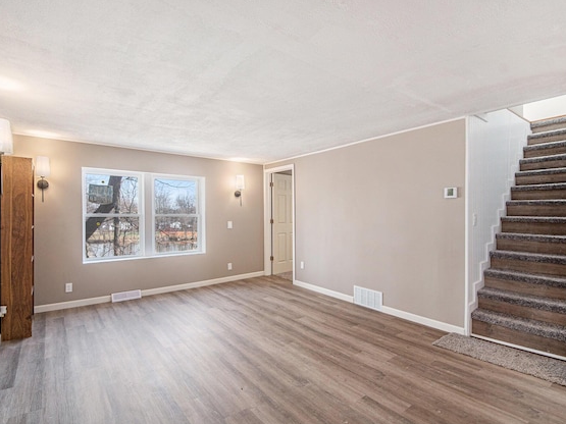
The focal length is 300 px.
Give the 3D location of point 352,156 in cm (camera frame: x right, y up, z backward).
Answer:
(105, 84, -456)

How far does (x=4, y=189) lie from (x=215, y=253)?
3.21m

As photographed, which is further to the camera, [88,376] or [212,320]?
[212,320]

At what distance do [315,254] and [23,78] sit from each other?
14.0 feet

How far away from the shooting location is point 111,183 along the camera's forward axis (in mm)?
4812

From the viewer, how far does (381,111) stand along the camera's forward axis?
315 cm

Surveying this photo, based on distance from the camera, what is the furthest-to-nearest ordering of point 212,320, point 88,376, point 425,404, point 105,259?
point 105,259
point 212,320
point 88,376
point 425,404

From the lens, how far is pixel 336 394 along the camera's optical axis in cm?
227

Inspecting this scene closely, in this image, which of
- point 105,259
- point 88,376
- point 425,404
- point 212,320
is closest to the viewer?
point 425,404

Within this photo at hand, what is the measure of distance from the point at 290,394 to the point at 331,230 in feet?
9.67

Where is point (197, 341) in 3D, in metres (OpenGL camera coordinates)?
(-0.91, -1.39, -3.24)

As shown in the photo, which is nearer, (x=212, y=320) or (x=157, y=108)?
(x=157, y=108)

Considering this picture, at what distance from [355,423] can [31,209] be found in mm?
3860

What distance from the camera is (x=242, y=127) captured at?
3700 mm

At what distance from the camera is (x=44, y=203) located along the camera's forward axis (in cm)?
419

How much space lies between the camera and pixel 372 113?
321cm

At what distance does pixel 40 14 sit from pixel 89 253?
12.5ft

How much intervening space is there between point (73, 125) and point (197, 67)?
2.38 m

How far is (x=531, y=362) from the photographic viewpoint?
2.71 meters

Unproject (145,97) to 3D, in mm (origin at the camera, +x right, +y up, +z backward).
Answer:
(-1236, 1031, -2726)

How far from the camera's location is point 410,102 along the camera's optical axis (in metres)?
2.89

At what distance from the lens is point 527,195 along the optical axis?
409 centimetres

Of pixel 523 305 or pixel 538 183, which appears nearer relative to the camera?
pixel 523 305
